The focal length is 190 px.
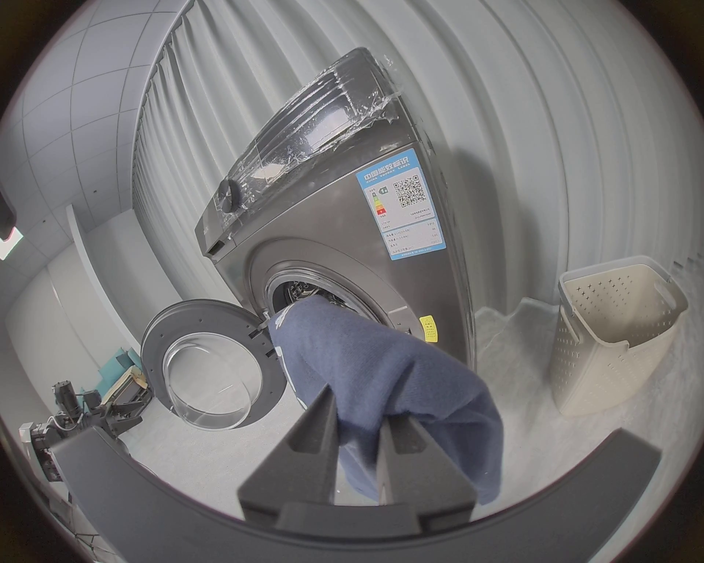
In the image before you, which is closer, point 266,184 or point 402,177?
point 402,177

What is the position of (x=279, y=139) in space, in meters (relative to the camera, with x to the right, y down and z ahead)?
(-0.092, -0.178, 0.197)

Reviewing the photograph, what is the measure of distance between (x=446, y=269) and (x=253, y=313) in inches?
20.67

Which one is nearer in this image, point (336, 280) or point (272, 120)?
point (272, 120)

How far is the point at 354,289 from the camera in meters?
0.303

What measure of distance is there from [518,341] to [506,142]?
0.750m

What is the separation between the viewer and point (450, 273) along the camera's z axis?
0.208m

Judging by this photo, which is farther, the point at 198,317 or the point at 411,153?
the point at 198,317

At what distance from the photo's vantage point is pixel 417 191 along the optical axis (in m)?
0.175

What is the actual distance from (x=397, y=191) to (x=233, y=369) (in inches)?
23.22

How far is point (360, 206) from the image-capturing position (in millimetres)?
209

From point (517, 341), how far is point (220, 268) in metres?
1.073

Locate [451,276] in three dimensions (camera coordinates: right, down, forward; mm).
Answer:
(116, -5, 210)

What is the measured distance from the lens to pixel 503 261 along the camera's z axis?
607 mm

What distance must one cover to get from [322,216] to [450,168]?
59.8cm

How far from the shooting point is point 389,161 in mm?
169

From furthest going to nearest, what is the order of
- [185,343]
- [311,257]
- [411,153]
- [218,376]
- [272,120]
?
[218,376], [185,343], [311,257], [272,120], [411,153]

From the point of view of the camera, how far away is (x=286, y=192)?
0.238m

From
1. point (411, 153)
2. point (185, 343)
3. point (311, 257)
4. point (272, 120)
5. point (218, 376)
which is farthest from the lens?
point (218, 376)

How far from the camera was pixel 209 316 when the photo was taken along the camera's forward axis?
1.365 feet

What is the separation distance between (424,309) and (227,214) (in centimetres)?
38.3

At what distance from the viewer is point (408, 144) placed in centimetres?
15.4

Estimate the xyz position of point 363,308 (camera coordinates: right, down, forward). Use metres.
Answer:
(0.018, 0.045, 0.307)
